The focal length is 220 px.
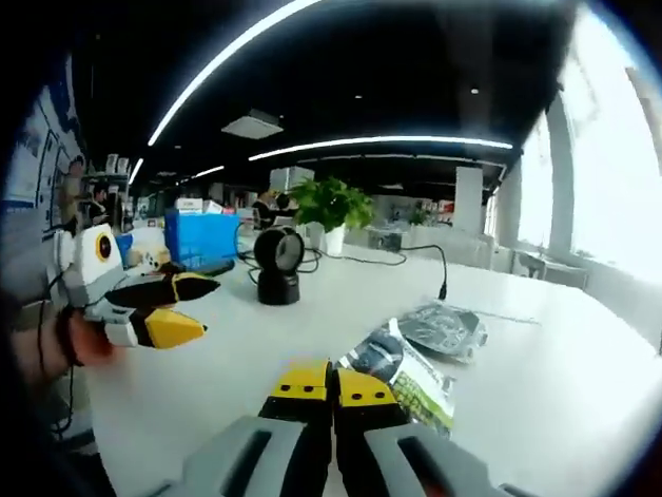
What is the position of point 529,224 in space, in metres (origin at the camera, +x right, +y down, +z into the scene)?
(2.974, -0.407, 2.360)

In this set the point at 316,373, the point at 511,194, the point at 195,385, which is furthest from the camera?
the point at 511,194

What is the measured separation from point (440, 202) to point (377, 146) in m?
2.293

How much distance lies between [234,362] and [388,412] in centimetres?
21.0

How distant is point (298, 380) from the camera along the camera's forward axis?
0.085 meters

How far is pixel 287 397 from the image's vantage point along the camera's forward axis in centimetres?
7.1

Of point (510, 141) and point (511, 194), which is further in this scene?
point (511, 194)

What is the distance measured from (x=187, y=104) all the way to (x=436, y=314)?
433.4 cm

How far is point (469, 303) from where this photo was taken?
425 millimetres

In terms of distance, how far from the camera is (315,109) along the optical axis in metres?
3.117

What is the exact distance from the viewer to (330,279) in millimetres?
563

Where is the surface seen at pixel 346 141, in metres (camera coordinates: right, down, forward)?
(0.278, -2.106, 4.053)

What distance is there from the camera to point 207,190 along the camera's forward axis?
5.922 m

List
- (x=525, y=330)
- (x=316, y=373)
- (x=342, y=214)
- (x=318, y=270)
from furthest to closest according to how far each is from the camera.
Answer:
(x=342, y=214), (x=318, y=270), (x=525, y=330), (x=316, y=373)

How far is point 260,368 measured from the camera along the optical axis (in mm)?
209

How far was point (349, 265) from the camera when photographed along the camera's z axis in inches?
29.04

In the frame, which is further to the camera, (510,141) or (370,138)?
(370,138)

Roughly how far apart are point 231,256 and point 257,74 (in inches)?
111.25

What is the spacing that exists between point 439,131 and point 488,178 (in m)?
2.676

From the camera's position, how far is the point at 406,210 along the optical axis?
5665 mm

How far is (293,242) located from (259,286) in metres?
0.101

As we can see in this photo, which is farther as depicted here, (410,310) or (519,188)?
(519,188)

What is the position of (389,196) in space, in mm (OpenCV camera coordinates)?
(1573, -1411, 5807)
